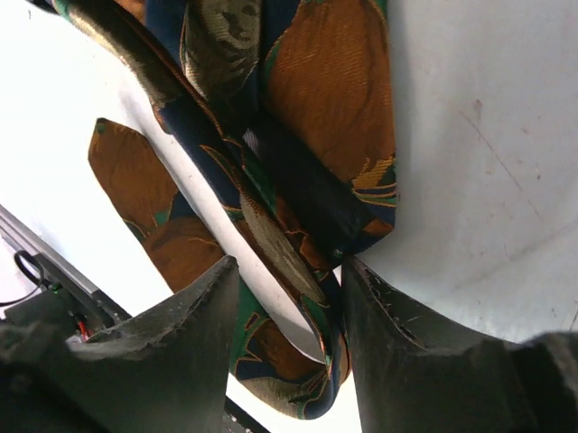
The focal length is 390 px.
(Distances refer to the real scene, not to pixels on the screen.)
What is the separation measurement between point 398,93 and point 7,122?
0.419 m

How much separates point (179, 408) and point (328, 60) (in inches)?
3.74

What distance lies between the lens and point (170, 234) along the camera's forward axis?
0.209 metres

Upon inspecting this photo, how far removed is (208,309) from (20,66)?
1.042 ft

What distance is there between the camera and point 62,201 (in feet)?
1.189

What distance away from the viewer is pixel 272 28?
0.374 feet

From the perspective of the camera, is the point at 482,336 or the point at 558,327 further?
the point at 558,327

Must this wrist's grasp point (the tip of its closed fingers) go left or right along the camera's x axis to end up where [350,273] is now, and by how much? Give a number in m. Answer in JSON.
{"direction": "right", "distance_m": 0.020}

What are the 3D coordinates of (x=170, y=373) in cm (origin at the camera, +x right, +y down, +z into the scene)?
(-2.2, 2.9, 7.1)

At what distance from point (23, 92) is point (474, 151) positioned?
1.178ft

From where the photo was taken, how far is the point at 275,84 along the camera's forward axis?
0.120 metres

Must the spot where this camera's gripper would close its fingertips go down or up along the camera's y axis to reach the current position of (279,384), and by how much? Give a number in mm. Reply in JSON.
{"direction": "down", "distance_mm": 67}

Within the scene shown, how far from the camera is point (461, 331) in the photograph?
0.077 meters

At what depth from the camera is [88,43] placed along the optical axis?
0.729 ft

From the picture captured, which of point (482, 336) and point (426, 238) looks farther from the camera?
point (426, 238)

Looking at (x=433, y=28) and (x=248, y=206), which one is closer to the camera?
(x=433, y=28)

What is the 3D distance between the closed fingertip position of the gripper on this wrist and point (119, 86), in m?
0.148

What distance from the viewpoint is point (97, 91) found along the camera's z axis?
0.236 m

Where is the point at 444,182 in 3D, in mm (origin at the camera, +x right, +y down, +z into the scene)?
(46, -10, 115)

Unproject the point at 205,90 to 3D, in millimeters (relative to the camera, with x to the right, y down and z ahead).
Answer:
(-26, -39, 120)

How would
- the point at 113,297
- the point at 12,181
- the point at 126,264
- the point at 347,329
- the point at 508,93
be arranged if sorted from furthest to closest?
the point at 12,181
the point at 113,297
the point at 126,264
the point at 347,329
the point at 508,93

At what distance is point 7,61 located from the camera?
0.321 metres

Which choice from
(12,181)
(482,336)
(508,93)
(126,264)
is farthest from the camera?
(12,181)

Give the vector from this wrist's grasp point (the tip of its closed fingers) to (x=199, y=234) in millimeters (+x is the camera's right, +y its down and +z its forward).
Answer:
(-48, -9, 60)

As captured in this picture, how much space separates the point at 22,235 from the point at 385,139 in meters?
0.585

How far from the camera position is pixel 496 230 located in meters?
0.110

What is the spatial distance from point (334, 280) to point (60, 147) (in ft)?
0.918
